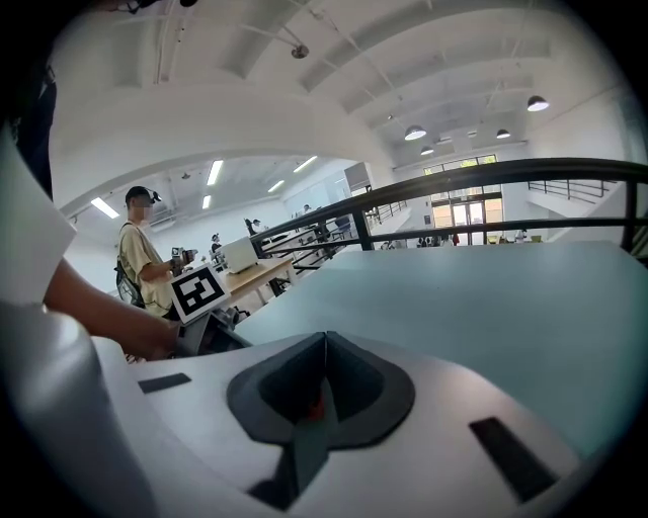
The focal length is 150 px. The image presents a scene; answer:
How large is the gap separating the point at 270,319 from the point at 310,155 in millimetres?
3109

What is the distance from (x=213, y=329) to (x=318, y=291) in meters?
0.357

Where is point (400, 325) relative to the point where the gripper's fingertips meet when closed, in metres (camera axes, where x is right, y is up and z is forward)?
(0.144, -0.072, 0.147)

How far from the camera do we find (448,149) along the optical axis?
3.890 metres

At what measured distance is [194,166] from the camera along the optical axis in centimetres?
281.4

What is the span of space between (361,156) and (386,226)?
2187mm

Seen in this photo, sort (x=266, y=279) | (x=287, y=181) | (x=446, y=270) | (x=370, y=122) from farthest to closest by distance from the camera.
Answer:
(x=287, y=181)
(x=370, y=122)
(x=266, y=279)
(x=446, y=270)

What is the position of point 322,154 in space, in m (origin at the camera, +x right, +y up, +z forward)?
(-0.076, 2.088, 2.734)

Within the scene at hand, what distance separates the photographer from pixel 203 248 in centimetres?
458.2

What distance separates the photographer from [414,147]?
453.1cm

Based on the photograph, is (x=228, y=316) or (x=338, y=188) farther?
(x=338, y=188)

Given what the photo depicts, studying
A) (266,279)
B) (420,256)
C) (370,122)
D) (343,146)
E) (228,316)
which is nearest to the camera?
(228,316)

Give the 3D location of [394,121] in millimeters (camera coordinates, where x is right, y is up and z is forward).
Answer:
(2102, 4206, 3557)

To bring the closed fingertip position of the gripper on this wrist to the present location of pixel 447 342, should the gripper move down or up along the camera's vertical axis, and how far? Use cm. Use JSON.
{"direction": "down", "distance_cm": 7.8}

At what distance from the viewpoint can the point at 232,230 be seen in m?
5.186

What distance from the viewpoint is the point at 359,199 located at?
28.54 inches

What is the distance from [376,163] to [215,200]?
18.586 ft

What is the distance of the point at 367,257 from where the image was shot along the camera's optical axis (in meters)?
0.641

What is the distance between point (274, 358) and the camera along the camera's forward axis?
0.212 feet

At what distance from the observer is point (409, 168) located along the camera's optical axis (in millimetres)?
5234

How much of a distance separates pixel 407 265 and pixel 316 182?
18.555 ft

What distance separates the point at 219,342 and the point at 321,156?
344.9 centimetres

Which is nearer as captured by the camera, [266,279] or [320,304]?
[320,304]

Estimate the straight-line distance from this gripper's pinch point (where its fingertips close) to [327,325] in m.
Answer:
0.234

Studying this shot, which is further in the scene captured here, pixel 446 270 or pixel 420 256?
pixel 420 256

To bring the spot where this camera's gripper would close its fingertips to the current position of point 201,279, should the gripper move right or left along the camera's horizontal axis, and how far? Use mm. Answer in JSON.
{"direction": "left", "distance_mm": 149}

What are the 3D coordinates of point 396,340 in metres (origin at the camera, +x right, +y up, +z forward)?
(0.119, -0.140, 0.227)
